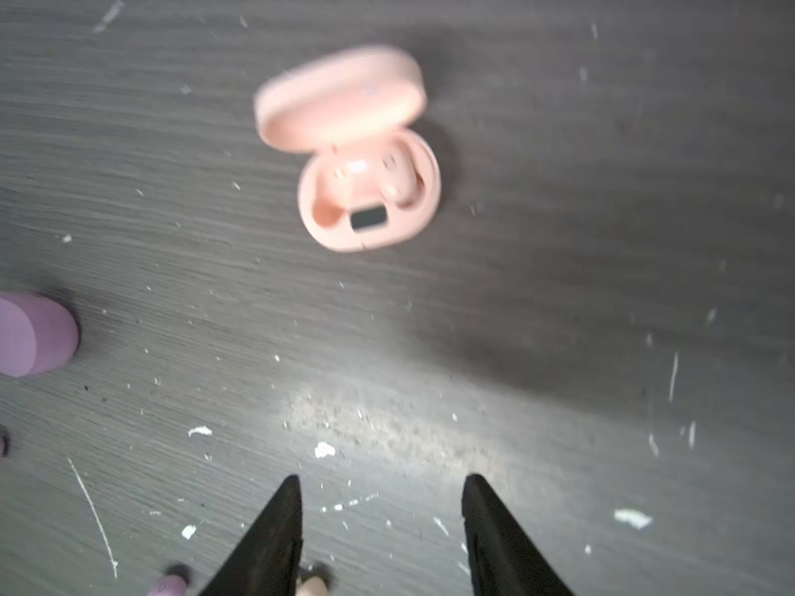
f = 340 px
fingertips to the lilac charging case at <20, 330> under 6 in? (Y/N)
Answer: N.
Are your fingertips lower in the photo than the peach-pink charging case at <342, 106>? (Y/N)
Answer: Y.
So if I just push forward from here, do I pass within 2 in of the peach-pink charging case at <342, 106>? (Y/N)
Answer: N.
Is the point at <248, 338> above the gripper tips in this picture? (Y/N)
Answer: Y.
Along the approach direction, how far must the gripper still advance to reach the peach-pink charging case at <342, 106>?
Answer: Approximately 2.7 in.
